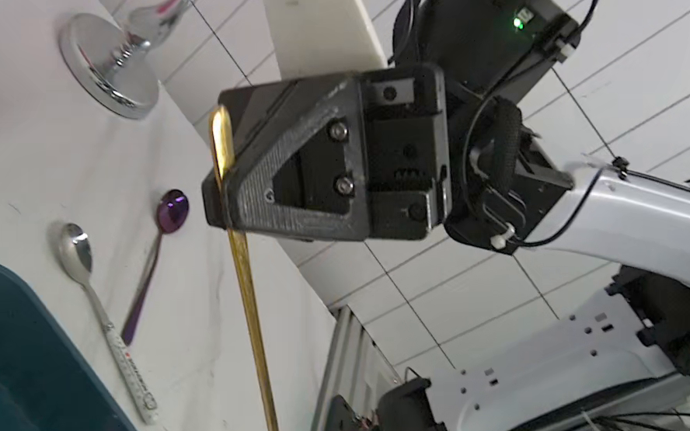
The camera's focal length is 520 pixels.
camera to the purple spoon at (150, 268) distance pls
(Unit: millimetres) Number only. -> 520
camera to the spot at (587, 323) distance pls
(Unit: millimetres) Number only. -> 507
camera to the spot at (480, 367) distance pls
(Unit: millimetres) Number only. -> 555
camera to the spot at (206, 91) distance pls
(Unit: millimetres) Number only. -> 772
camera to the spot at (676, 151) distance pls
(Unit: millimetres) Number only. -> 749
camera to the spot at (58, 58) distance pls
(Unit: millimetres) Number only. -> 555
